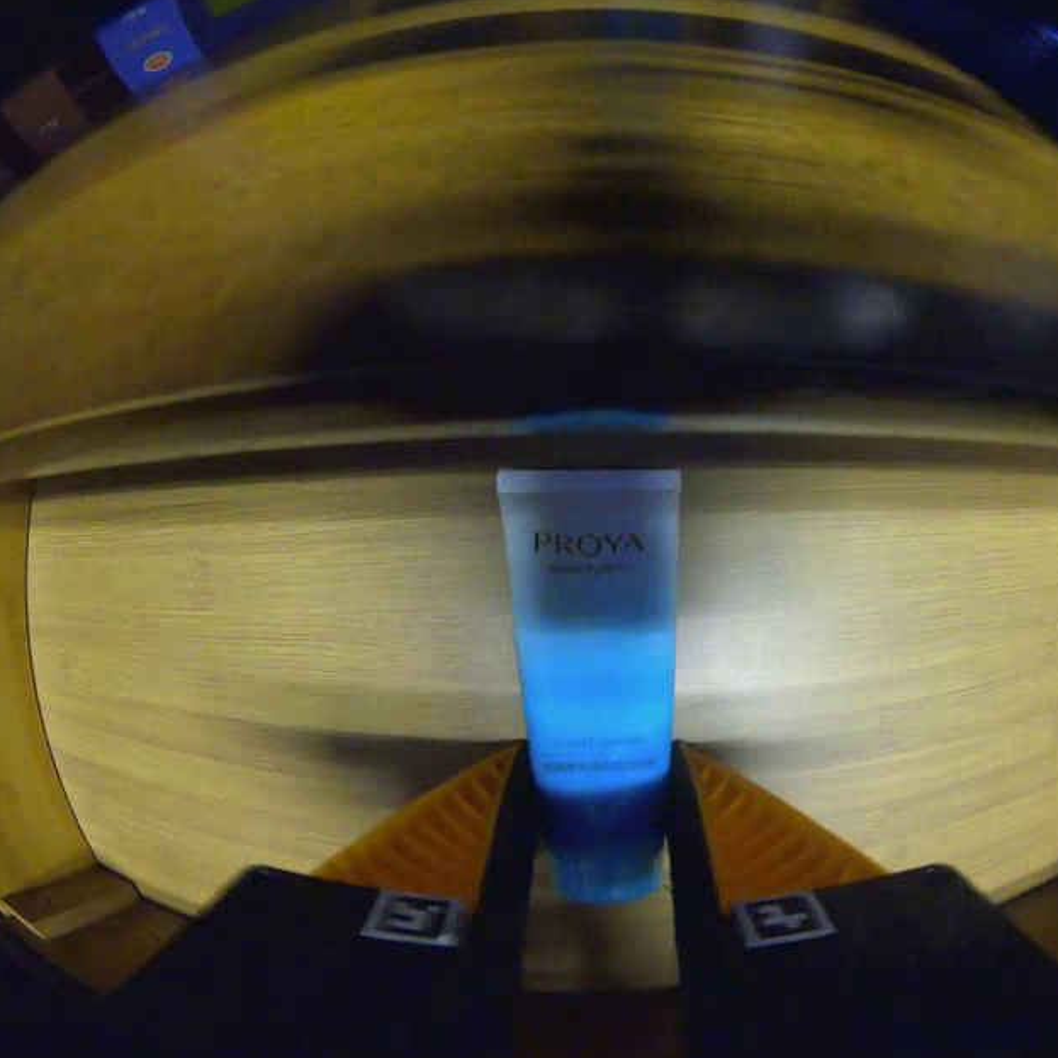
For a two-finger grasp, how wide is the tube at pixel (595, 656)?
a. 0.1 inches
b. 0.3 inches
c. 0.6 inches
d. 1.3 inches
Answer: d
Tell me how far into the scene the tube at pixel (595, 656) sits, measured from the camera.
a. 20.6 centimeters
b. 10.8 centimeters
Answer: b
